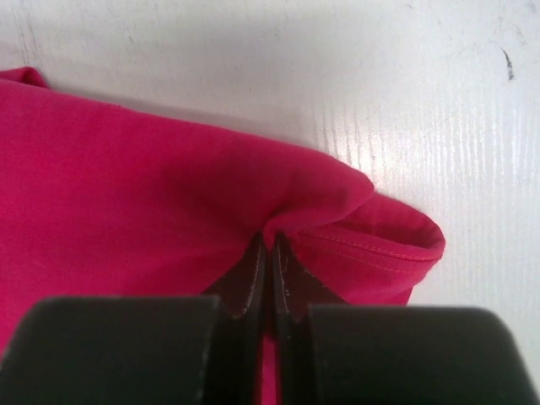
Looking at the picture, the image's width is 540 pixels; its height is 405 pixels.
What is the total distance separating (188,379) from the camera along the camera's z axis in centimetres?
2.7

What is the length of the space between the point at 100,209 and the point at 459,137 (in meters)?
0.177

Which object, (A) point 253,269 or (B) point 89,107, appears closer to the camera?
(A) point 253,269

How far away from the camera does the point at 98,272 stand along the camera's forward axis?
176 millimetres

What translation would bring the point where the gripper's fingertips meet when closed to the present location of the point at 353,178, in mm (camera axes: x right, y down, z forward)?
(40, -29, 6)

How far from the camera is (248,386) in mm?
61

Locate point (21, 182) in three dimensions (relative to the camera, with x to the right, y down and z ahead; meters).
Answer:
(-0.122, -0.010, 0.156)

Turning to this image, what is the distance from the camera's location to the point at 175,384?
2.7 cm

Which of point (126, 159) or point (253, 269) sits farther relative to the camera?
point (126, 159)

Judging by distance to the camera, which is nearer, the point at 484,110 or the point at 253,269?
the point at 253,269

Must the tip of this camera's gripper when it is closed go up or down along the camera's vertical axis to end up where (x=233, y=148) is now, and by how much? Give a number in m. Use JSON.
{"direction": "up", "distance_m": 0.043}

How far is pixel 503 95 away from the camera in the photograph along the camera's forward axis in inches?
5.86

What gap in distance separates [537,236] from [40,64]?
0.836ft

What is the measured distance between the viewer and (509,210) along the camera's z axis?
15.9cm

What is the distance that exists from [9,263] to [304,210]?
158mm

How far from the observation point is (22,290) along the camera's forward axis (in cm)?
17.3

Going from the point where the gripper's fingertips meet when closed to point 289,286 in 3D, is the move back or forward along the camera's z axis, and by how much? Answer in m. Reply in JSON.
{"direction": "back", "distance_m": 0.064}

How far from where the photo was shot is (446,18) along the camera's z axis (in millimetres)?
143

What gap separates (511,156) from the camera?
0.505 ft

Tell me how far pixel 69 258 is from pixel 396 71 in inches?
7.49

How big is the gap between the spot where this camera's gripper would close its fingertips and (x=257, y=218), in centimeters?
1.4

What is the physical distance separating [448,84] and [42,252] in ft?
0.722

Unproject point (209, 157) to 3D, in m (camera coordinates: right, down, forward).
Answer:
(-0.029, -0.021, 0.149)

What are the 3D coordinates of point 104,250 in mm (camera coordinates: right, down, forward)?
(-89, 25, 170)

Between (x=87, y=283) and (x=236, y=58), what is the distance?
5.62 inches
